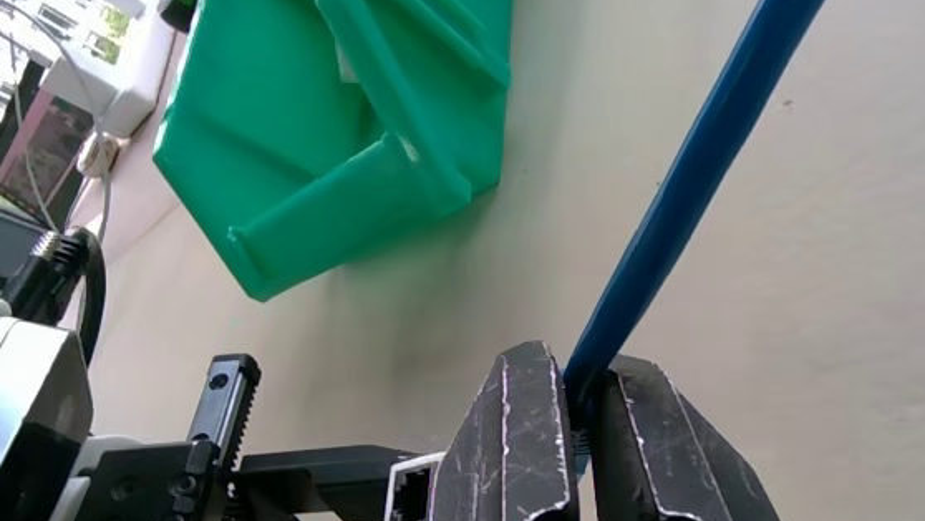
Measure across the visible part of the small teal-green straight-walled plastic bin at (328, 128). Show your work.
Real size ≈ 12.8 cm
Edge pixels: (159, 128), (503, 128)
Size in pixels = 503 - 159 = 344 px
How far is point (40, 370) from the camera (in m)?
0.120
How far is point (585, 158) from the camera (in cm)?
19.3
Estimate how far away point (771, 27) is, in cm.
6.4
